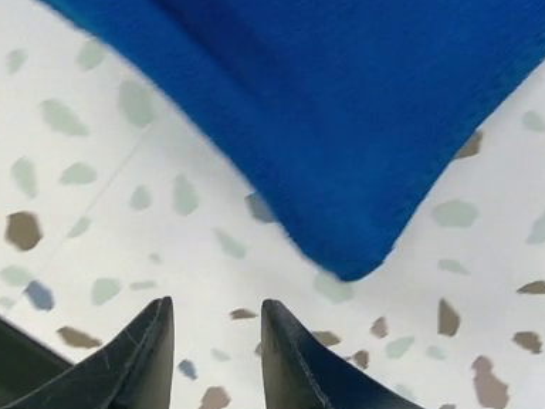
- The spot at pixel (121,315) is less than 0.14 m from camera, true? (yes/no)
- no
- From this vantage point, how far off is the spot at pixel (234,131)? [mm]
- Approximately 172 mm.
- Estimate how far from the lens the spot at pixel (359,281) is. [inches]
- I'd estimate 8.1 in.
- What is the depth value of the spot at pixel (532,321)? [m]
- Its depth is about 0.207 m.
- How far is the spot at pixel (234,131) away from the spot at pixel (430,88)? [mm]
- Estimated: 57 mm.
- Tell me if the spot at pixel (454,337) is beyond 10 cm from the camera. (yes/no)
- yes
